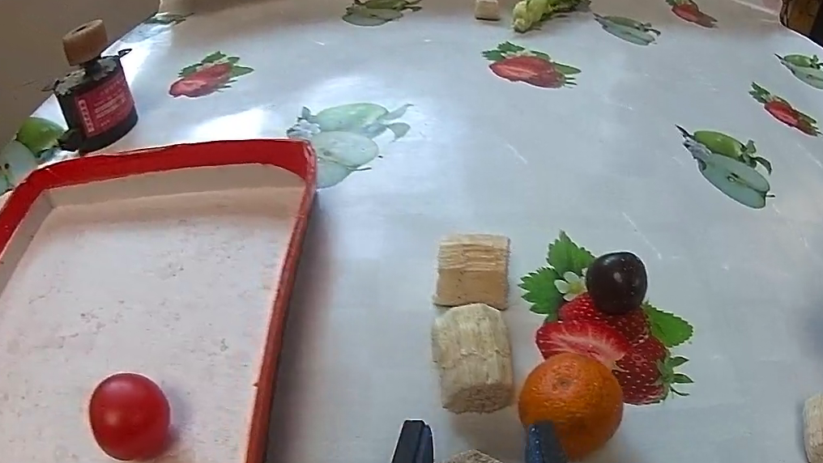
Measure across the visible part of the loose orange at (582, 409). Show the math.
Actual size ≈ 3.5 cm
Endpoints: (532, 370), (613, 433)
Apparent size = sqrt((613 - 532)^2 + (433 - 370)^2) = 103 px
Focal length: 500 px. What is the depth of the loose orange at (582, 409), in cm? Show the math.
Depth = focal length * actual size / apparent size = 500 * 3.5 / 103 = 17.0 cm
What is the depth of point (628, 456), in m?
0.17
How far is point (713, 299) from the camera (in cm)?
22.8
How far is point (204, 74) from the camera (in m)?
0.34
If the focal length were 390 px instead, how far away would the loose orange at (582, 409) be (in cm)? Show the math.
Depth = focal length * actual size / apparent size = 390 * 3.5 / 103 = 13.3 cm
